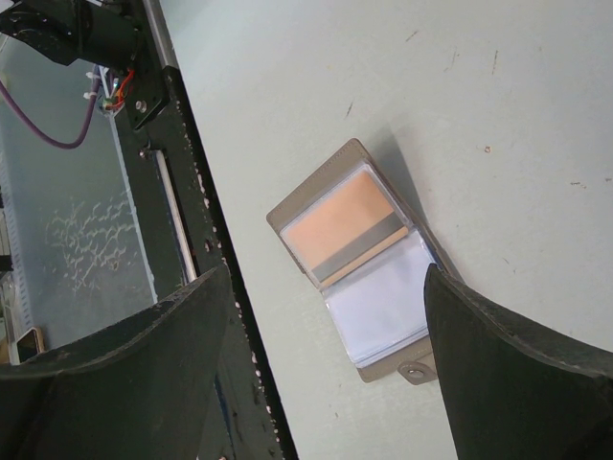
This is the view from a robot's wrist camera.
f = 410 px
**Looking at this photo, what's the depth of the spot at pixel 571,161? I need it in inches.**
Estimated at 9.3 inches.

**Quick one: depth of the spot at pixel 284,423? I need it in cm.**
37.1 centimeters.

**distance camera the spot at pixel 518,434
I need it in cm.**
I'd say 7.4 centimeters.

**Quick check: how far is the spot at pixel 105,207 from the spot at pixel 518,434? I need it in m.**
They're about 0.568 meters apart.

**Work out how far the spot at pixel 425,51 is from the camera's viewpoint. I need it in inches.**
The camera is 11.5 inches from the spot at pixel 425,51.

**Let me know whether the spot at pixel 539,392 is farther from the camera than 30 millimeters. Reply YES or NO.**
YES.

